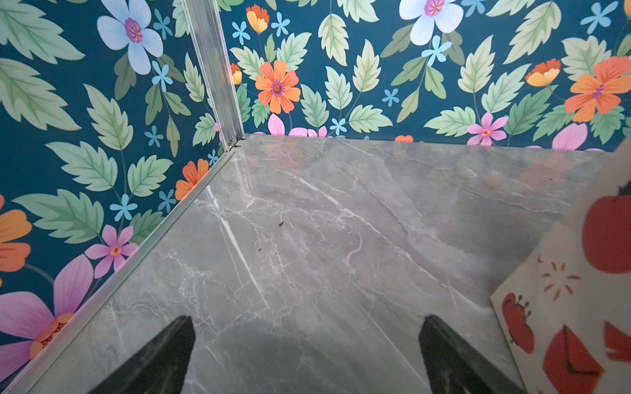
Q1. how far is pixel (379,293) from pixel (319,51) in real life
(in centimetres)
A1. 36.0 centimetres

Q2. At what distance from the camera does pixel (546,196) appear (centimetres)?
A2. 29.1 centimetres

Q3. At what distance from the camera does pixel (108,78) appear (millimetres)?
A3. 265 millimetres

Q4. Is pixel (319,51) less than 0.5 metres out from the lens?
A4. Yes

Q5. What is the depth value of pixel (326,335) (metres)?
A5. 0.179 metres

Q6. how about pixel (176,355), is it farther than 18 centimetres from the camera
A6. No

